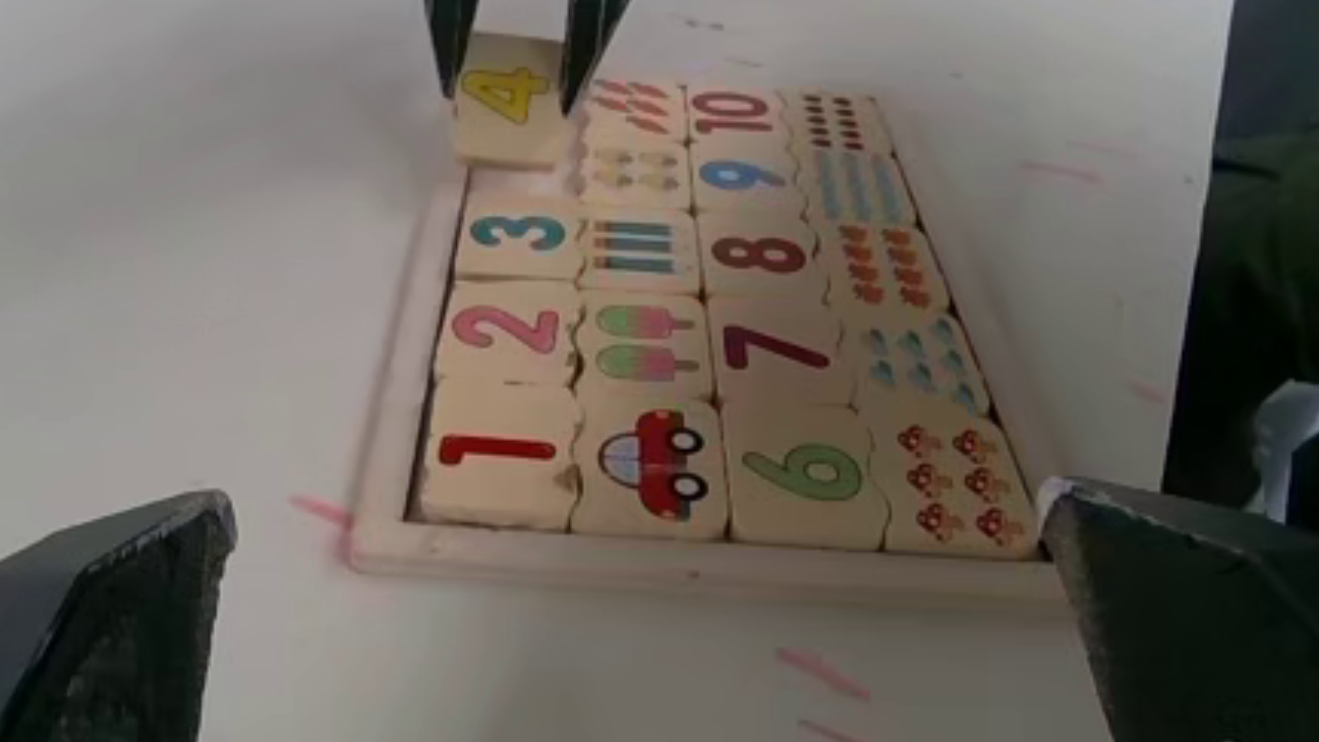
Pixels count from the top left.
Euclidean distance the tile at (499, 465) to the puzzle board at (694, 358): 53 mm
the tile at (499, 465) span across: 27 mm
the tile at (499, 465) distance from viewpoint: 215 mm
